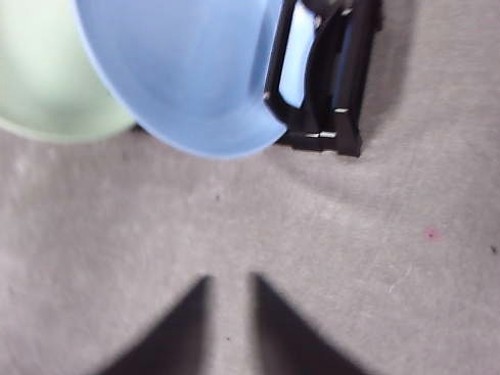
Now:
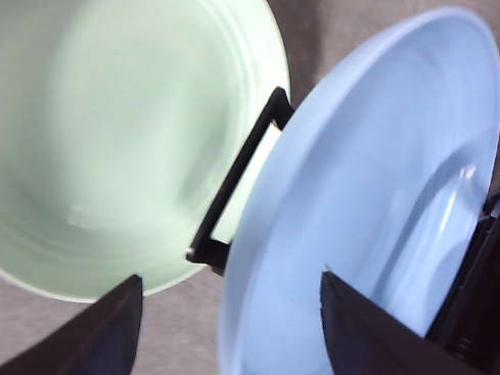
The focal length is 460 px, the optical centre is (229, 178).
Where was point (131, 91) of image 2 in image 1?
[53, 2]
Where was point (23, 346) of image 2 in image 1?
[34, 237]
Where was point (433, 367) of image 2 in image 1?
on the gripper
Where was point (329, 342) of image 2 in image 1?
on the gripper
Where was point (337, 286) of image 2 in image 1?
on the gripper
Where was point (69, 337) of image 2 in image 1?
on the gripper
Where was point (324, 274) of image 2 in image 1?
on the gripper
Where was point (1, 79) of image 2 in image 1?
out of view
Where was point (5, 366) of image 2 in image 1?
on the gripper
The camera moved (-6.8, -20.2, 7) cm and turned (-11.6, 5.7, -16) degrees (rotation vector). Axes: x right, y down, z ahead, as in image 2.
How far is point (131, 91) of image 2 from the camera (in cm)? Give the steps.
Match in image 1: (53, 2)
Lens distortion: small
Corrected for the turn = (53, 2) rotated by (11.6, -5.7, 16) degrees = (53, -183)
Shift in y = -183 - 91 = -274 px
Pixels from centre = -183 - 178 = -361 px
Depth = (focal length * move down - pixels from centre * move ahead) / shift = (460 * (-20.2) - (-361) * 7) / (-274) = (-9292 - (-2527)) / (-274) = -6765 / (-274) = 24.7 cm
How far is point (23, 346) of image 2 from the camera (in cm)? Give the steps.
Match in image 1: (34, 237)
Lens distortion: small
Corrected for the turn = (34, 237) rotated by (11.6, -5.7, 16) degrees = (-20, 79)
Shift in y = 79 - 346 = -267 px
Pixels from centre = 79 - 178 = -99 px
Depth = (focal length * move down - pixels from centre * move ahead) / shift = (460 * (-20.2) - (-99) * 7) / (-267) = (-9292 - (-693)) / (-267) = -8599 / (-267) = 32.2 cm
